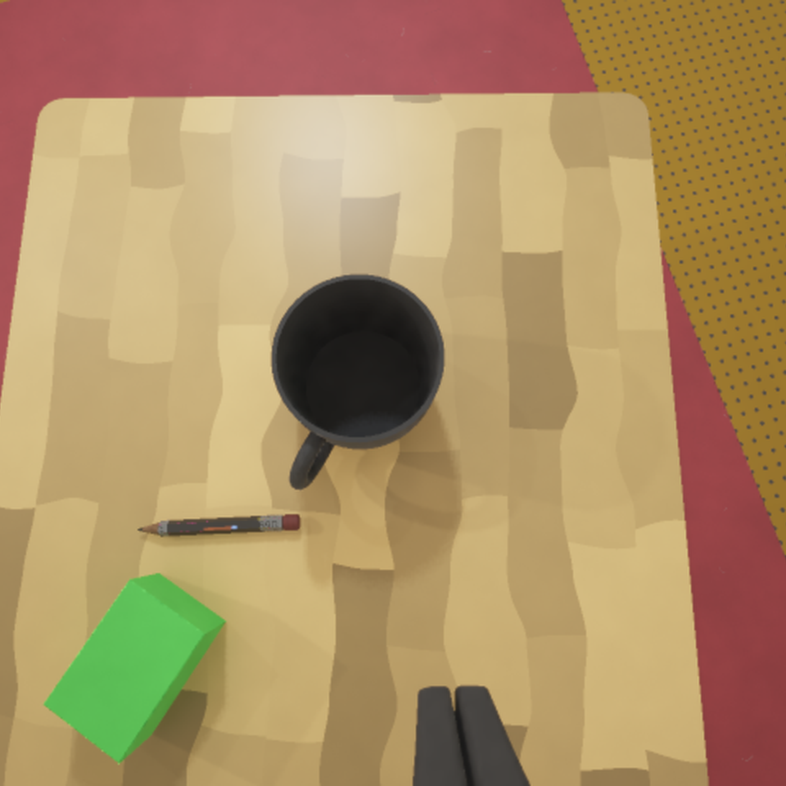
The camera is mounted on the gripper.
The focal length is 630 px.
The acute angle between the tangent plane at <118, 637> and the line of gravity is 90°.
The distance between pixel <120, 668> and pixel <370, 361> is 232 millimetres.
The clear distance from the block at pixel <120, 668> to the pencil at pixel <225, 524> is 22 millimetres.
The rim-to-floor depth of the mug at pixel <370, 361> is 76 millimetres.
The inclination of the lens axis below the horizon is 78°.
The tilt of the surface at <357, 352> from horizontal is 0°.
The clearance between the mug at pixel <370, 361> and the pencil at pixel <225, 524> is 27 millimetres.
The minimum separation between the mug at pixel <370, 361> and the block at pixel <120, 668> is 92 millimetres.
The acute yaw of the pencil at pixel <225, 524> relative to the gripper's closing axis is 1°.
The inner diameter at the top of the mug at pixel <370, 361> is 89 millimetres.
